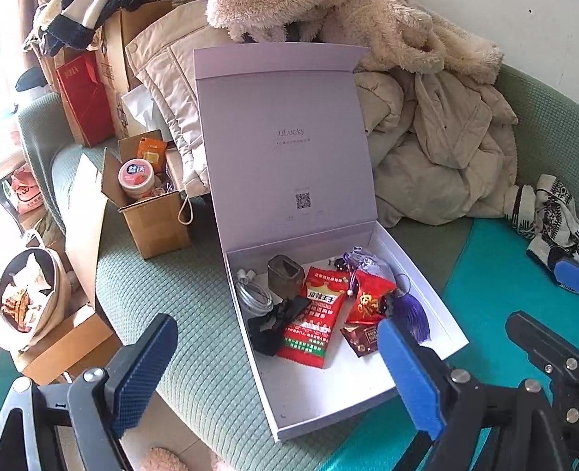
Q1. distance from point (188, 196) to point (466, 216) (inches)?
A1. 24.9 in.

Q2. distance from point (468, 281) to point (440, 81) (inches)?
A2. 18.5 in.

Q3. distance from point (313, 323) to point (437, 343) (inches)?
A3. 7.7 in.

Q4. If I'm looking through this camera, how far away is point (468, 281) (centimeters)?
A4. 47.2 cm.

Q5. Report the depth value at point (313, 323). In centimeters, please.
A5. 39.3 cm.

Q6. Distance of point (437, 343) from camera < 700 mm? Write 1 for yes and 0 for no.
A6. 1

